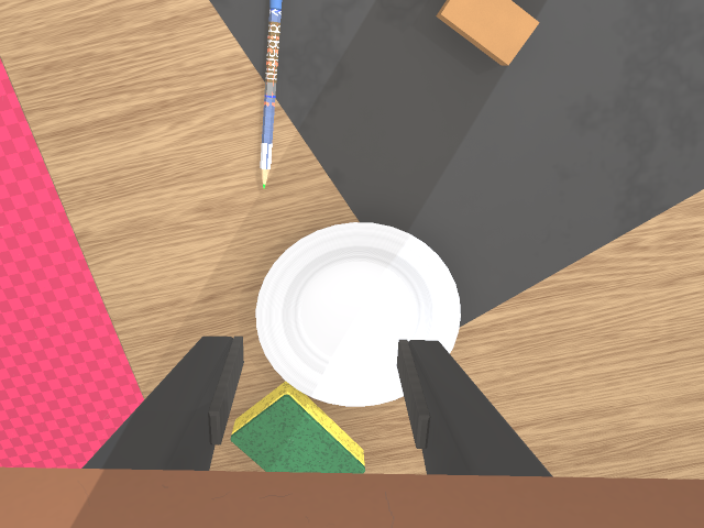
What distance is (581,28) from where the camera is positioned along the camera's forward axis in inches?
15.02

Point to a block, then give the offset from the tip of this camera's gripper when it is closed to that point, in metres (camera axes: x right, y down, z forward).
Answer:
(490,25), offset (0.100, -0.180, 0.245)

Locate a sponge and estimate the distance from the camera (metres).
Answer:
(295, 436), 0.461 metres

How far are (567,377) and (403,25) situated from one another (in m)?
0.331

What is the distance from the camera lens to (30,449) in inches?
58.69

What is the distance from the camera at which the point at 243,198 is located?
0.414m

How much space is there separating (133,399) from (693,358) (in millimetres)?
1357

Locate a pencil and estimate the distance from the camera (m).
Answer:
[270, 87], 0.378 m

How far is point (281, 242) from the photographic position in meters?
0.428

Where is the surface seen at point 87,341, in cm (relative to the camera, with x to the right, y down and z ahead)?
(-70.6, 20.6, 137.6)

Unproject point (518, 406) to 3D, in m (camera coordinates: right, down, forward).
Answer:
(0.152, 0.131, 0.494)

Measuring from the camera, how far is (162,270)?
0.432 m

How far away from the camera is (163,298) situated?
44.1 cm

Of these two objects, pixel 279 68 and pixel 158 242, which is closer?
pixel 279 68

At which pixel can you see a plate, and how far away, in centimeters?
[353,310], 44.8 centimeters

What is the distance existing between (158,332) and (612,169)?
393 millimetres

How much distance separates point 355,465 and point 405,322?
0.139m

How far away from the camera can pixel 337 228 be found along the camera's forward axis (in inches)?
16.07

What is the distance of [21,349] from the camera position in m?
1.376

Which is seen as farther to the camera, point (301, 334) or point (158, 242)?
point (301, 334)

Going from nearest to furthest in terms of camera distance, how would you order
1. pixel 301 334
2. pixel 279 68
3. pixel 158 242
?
pixel 279 68
pixel 158 242
pixel 301 334
